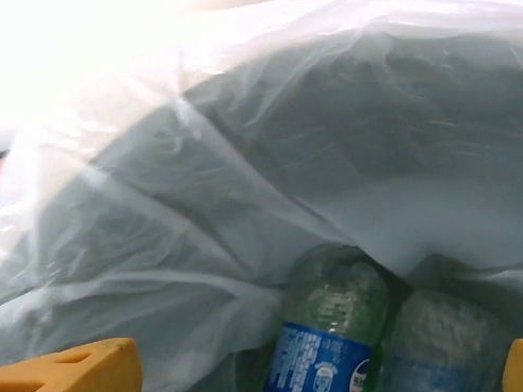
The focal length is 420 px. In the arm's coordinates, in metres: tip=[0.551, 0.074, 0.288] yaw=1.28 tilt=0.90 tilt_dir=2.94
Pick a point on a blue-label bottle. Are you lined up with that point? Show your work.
Blue-label bottle: at (319, 371)
Spot straight below the gripper: (356, 382)
Offset right in the picture ≈ -0.019 m
Offset up in the picture ≈ 0.006 m
Picture right, in the arm's axes = (cos(yaw), sin(yaw)) = (cos(1.28), sin(1.28)) = (0.287, 0.958)
Picture up, in the arm's axes = (-sin(yaw), cos(yaw)) = (-0.958, 0.287)
Move = offset right × picture right + offset up × picture up = -0.019 × (0.287, 0.958) + 0.006 × (-0.958, 0.287) = (-0.011, -0.016) m
Target = tip + move = (0.551, 0.074) + (-0.011, -0.016) = (0.540, 0.058) m
Distance to move = √((-0.011)² + (-0.016)²) = 0.019 m
Lined up (within 0.02 m)? 0.019 < 0.02, so yes
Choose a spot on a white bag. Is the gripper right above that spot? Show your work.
White bag: at (428, 114)
Spot straight below the gripper: (356, 382)
Offset right in the picture ≈ 0.034 m
Offset up in the picture ≈ 0.082 m
Picture right, in the arm's axes = (cos(yaw), sin(yaw)) = (cos(1.28), sin(1.28)) = (0.287, 0.958)
Picture up, in the arm's axes = (-sin(yaw), cos(yaw)) = (-0.958, 0.287)
Move = offset right × picture right + offset up × picture up = 0.034 × (0.287, 0.958) + 0.082 × (-0.958, 0.287) = (-0.069, 0.056) m
Target = tip + move = (0.551, 0.074) + (-0.069, 0.056) = (0.482, 0.130) m
Distance to move = √((-0.069)² + 0.056²) = 0.089 m
Lined up (within 0.02 m)? 0.089 ≥ 0.02, so no
